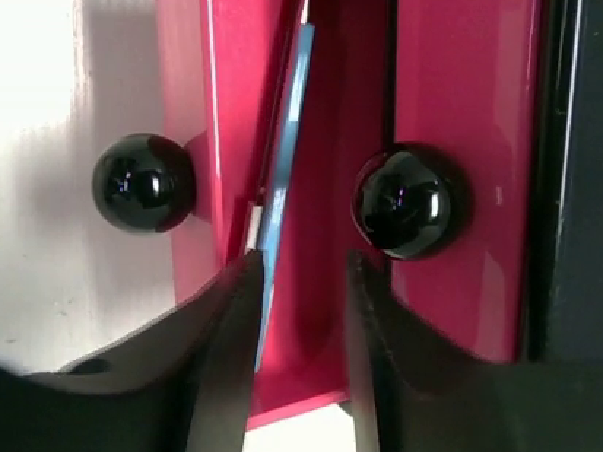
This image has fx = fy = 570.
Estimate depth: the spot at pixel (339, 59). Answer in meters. ~0.20 meters
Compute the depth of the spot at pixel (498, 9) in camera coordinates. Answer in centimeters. ~13 centimeters
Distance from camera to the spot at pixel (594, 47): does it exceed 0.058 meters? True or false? true
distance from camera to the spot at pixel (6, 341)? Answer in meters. ~0.25 meters
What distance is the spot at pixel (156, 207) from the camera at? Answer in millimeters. ~166 millimeters
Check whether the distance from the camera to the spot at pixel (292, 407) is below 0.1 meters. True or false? false
